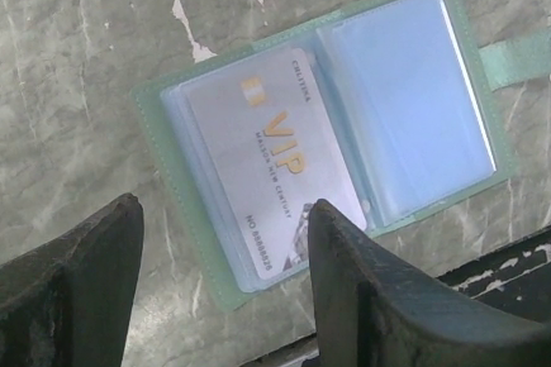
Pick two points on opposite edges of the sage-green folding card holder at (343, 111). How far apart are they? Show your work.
True span ≈ 10.3 cm
Opposite edges: (332, 13), (420, 218)
Apparent span = √((420 - 332)² + (218 - 13)²) = 223 px
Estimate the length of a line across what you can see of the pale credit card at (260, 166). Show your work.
True span ≈ 5.3 cm
Opposite edges: (220, 183), (334, 137)
Apparent span = √((334 - 220)² + (183 - 137)²) = 123 px
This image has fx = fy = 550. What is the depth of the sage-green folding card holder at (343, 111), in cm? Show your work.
Distance from the camera = focal length × true span / apparent span = 550 × 10.3 / 223 = 25.4 cm
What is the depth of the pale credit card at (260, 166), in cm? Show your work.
Distance from the camera = focal length × true span / apparent span = 550 × 5.3 / 123 = 23.7 cm
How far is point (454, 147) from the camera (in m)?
0.25
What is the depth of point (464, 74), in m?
0.26
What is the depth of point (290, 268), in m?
0.23
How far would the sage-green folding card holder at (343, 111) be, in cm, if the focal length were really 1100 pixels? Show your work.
Distance from the camera = focal length × true span / apparent span = 1100 × 10.3 / 223 = 50.8 cm
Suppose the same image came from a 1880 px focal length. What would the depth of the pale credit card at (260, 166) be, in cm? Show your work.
Distance from the camera = focal length × true span / apparent span = 1880 × 5.3 / 123 = 81.0 cm
